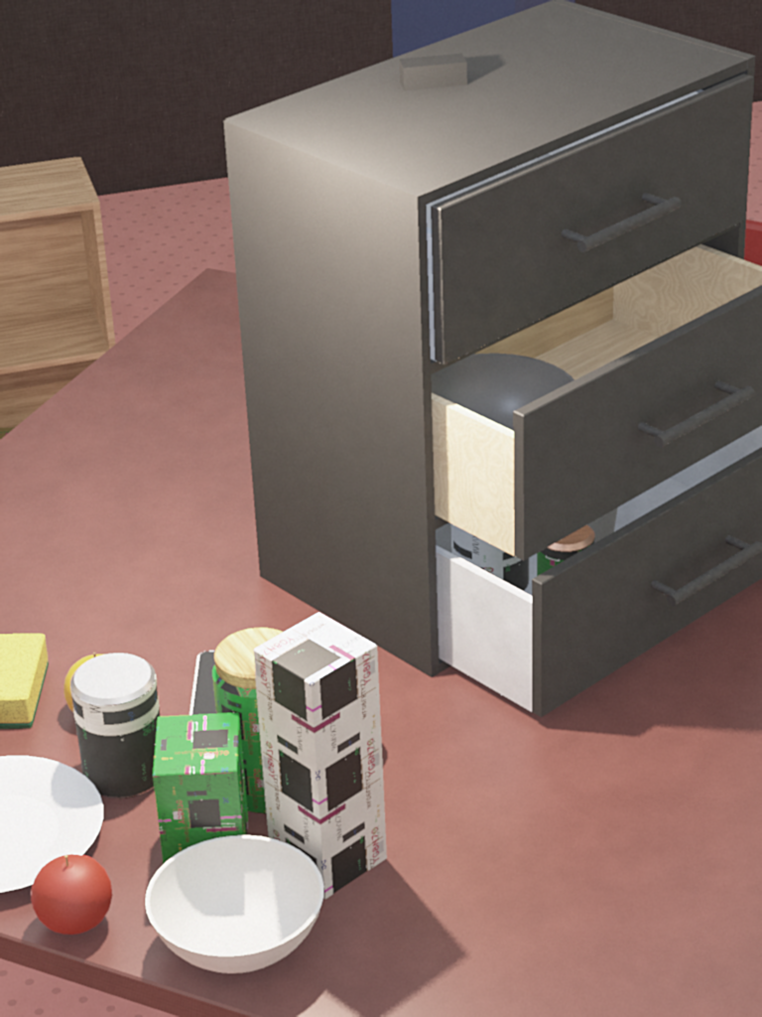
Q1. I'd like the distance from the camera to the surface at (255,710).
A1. Depth: 184 centimetres.

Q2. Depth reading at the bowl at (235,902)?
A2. About 180 centimetres.

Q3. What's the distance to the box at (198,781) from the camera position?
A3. Around 178 centimetres.

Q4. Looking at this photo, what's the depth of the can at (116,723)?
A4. Depth: 189 centimetres.

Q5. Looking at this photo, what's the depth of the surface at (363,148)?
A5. It's 191 centimetres away.

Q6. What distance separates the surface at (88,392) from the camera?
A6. 258 centimetres.

